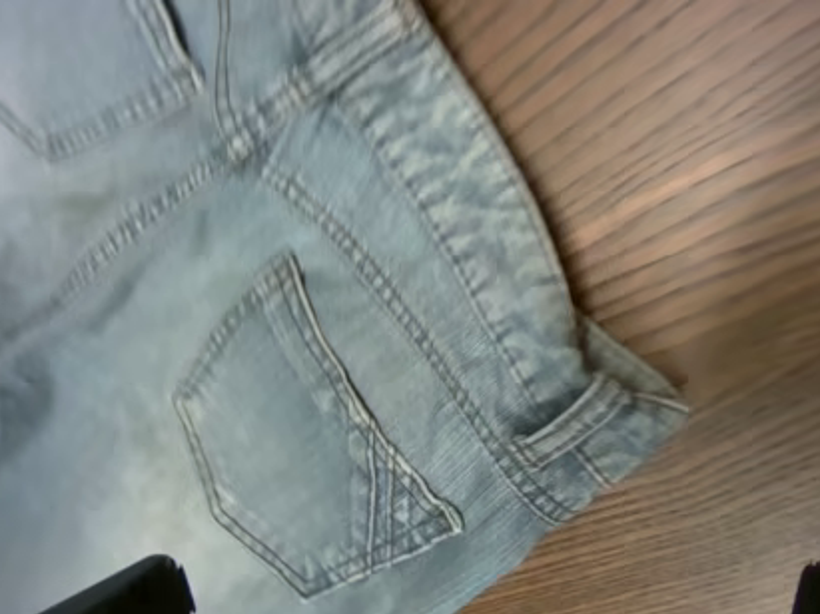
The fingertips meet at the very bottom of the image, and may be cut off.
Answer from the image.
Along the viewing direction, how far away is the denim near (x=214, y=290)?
~29.4 centimetres.

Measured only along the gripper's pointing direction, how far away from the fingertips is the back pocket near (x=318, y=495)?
~17.0 centimetres.

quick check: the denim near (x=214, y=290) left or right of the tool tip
Left.

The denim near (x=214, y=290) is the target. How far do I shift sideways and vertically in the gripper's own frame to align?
12.7 centimetres to the left; 2.4 centimetres down.

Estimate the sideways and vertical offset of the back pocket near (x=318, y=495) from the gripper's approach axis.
8.0 centimetres to the left; 11.0 centimetres down.

